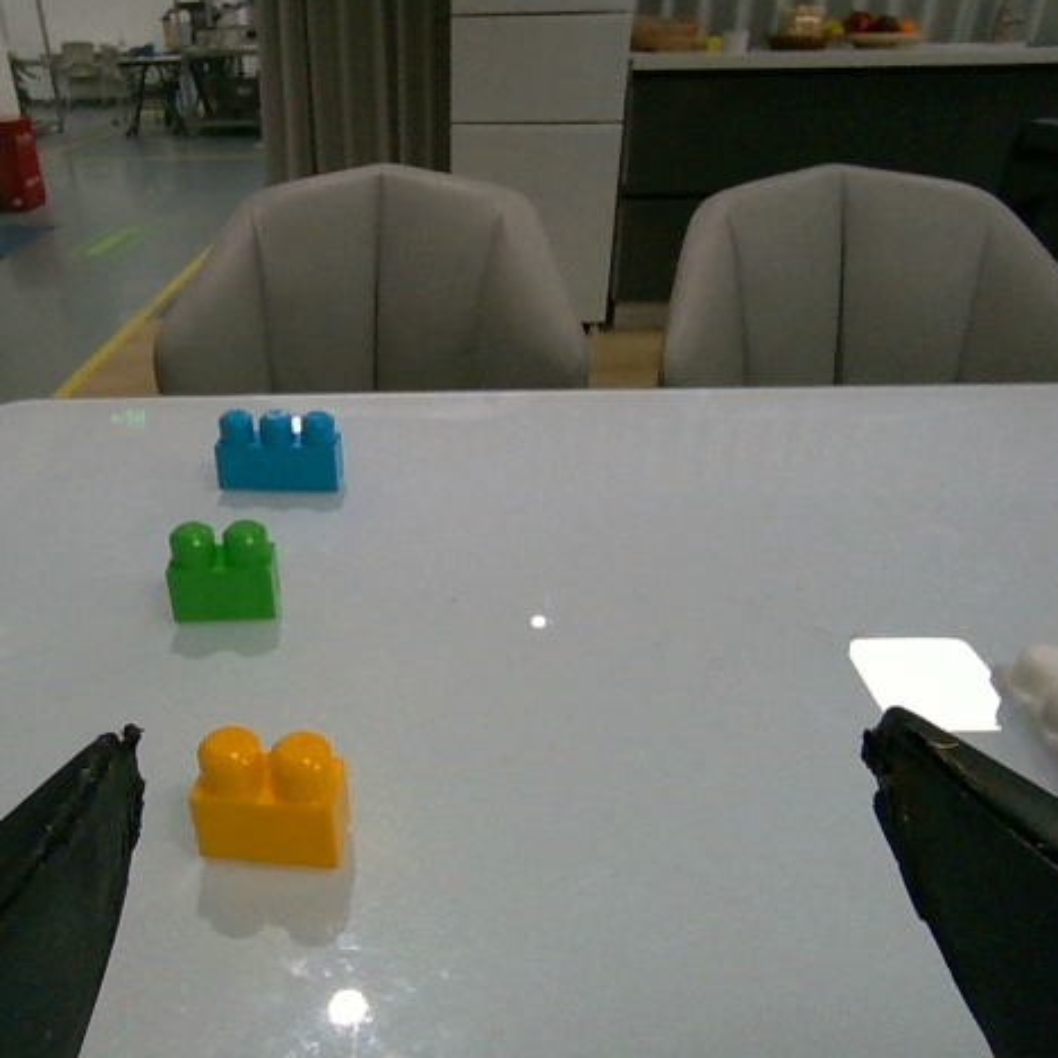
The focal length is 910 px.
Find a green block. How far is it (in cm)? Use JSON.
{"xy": [224, 582], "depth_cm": 53.9}
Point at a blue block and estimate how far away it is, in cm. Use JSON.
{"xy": [270, 457], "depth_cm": 69.2}
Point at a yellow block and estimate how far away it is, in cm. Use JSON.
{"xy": [265, 808], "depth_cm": 37.7}
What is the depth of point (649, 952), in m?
0.359
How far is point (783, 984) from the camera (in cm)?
34.5
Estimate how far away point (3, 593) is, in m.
0.595
